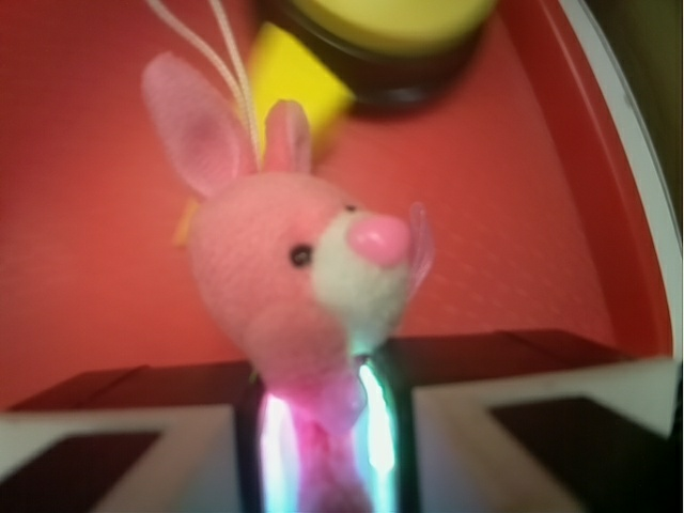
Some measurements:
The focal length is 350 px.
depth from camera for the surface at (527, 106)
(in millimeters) 142
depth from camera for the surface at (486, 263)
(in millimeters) 136
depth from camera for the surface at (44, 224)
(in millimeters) 115
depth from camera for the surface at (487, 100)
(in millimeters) 139
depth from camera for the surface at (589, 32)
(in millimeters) 150
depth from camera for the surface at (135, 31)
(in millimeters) 120
